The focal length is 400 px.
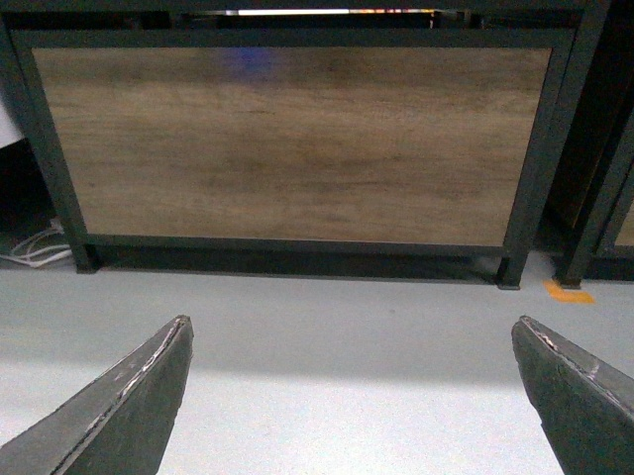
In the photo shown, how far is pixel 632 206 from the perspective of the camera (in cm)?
88.2

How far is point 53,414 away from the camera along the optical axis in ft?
0.219

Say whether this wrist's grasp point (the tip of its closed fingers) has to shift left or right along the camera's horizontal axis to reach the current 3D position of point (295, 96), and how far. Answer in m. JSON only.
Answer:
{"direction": "left", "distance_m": 0.049}

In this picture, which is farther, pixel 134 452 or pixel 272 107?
pixel 272 107

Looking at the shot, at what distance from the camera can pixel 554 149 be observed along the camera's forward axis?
792mm

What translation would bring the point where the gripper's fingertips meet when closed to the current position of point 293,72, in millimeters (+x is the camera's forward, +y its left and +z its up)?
(644, 52, 344)

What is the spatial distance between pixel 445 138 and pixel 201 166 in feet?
1.688

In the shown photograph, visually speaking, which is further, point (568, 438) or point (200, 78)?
point (200, 78)

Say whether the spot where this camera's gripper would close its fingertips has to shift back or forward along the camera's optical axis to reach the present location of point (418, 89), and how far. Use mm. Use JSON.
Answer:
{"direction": "forward", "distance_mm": 645}

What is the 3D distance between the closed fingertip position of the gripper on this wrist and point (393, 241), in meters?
0.842

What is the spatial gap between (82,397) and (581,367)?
0.312 ft

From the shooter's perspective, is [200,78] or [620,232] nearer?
[200,78]

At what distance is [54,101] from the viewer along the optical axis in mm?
801

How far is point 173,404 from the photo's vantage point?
0.293 ft

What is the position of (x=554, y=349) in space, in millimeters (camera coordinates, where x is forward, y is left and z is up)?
(84, -51, -23)

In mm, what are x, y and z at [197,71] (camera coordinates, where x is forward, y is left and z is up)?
(756, 230, 329)

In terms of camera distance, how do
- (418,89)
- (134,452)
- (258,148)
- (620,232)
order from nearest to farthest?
(134,452)
(418,89)
(258,148)
(620,232)

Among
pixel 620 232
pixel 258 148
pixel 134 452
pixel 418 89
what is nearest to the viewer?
pixel 134 452

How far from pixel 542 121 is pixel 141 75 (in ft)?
2.586

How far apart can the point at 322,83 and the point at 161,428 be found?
0.751 meters

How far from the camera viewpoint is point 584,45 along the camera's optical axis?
2.300 feet

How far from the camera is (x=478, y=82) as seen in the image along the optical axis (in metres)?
0.733

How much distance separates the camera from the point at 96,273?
1.021 metres

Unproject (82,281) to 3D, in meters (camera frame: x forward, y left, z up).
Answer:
(0.993, 0.595, -0.100)

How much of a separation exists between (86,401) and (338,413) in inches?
25.91

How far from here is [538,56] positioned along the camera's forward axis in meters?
0.708

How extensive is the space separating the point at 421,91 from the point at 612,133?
42.0 cm
